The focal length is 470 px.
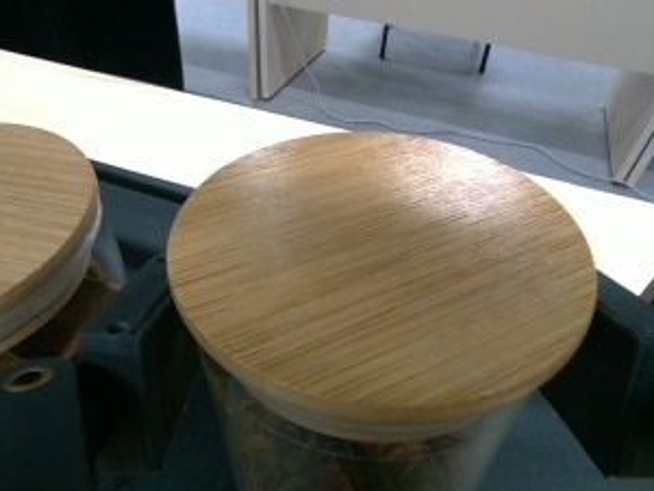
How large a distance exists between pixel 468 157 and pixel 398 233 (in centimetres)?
2.7

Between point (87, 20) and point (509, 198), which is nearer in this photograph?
point (509, 198)

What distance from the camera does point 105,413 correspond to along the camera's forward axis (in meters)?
0.06

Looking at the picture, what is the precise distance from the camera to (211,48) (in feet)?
6.49

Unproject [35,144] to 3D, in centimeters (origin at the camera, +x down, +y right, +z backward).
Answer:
(-2.3, -6.7, -10.7)

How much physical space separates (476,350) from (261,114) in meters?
0.30

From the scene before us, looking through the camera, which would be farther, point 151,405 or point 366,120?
point 366,120

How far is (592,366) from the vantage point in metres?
0.07

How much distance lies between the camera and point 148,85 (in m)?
0.35

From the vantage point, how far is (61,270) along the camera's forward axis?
87 mm

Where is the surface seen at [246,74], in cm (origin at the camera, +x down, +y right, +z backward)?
(-66.1, -31.2, -181.9)

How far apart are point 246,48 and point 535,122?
1.20 meters

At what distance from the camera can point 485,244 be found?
0.218 feet

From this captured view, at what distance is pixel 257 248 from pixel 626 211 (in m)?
0.28

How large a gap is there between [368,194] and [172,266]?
31 mm

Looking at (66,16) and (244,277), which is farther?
(66,16)

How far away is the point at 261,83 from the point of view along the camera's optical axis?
1645 mm

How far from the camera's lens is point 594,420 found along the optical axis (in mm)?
73

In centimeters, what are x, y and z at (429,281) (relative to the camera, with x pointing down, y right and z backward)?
(0.5, 1.3, -6.1)

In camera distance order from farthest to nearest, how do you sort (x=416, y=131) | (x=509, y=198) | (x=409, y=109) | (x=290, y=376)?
(x=409, y=109) > (x=416, y=131) > (x=509, y=198) > (x=290, y=376)

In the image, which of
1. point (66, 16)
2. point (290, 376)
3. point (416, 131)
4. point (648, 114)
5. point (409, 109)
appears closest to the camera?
point (290, 376)

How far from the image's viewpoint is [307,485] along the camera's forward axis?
0.222 feet

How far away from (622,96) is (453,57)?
0.72 m
